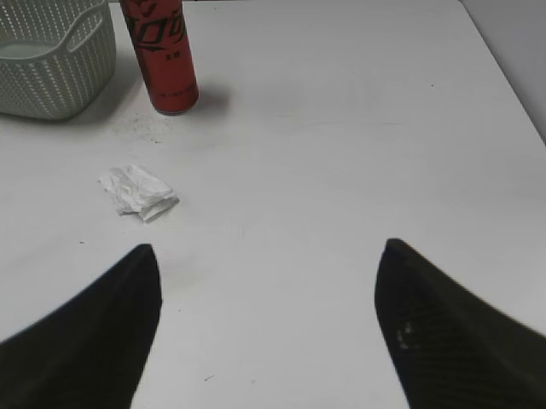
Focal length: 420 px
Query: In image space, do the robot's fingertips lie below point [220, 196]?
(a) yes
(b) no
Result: a
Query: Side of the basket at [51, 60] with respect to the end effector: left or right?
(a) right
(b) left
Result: b
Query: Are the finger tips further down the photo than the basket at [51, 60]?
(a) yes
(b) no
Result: a
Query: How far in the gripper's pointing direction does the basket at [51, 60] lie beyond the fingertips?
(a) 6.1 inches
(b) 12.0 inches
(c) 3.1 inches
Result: b
